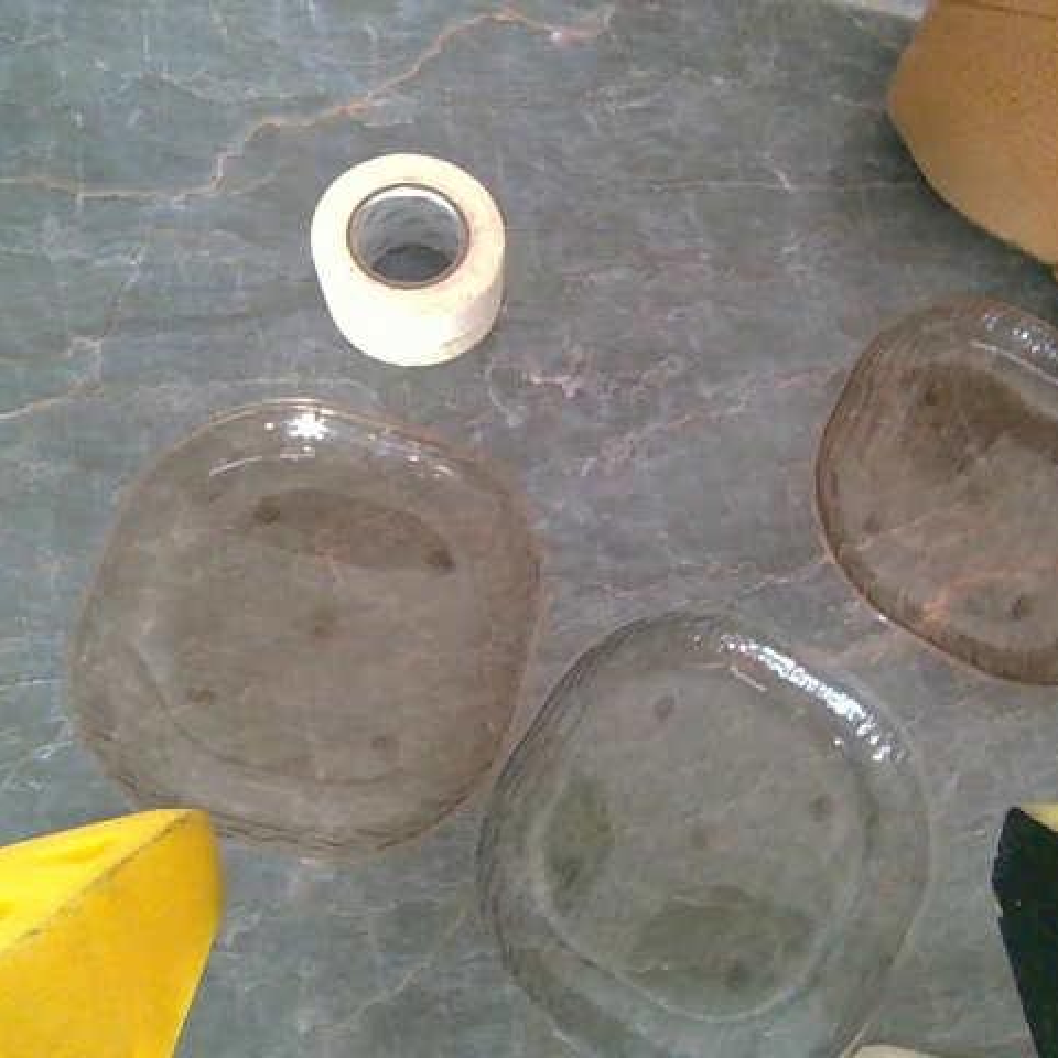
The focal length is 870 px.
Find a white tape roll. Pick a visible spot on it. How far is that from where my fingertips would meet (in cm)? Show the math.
Where the fingertips would meet: at (597, 851), depth ≈ 9.4 cm
White tape roll: at (408, 230), depth ≈ 32.2 cm
Forward = object depth − fingertip depth = 32.2 − 9.4 = 22.8 cm
Right of the fingertips ≈ -6.7 cm
Down from the fingertips ≈ -14.7 cm
Distance = √(forward² + right² + down²) = √(22.8² + (-6.7)² + (-14.7)²) = 27.9 cm
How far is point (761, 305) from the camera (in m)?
0.353
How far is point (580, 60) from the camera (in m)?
0.372
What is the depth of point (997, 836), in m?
0.310
